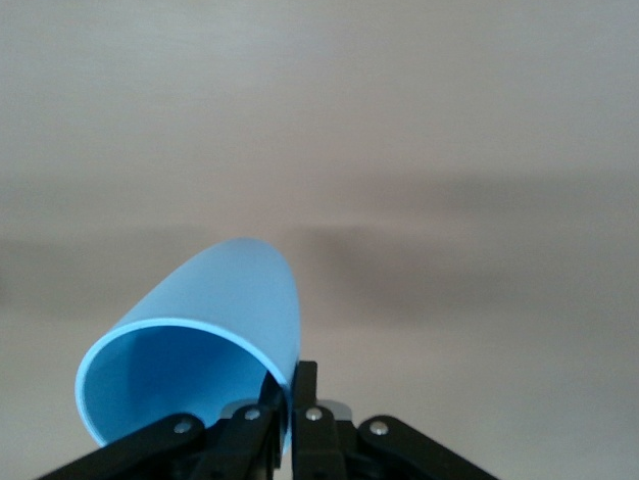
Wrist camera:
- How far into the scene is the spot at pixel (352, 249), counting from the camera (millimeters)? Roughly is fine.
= 339
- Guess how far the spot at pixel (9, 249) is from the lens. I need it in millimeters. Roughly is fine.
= 357
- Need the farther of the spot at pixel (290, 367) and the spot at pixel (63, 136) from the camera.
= spot at pixel (63, 136)
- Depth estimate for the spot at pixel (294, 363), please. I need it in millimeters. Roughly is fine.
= 143
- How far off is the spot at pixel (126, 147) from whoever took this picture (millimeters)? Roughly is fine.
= 320
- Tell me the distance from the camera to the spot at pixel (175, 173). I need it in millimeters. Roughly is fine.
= 325
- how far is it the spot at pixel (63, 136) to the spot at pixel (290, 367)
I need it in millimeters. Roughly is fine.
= 298
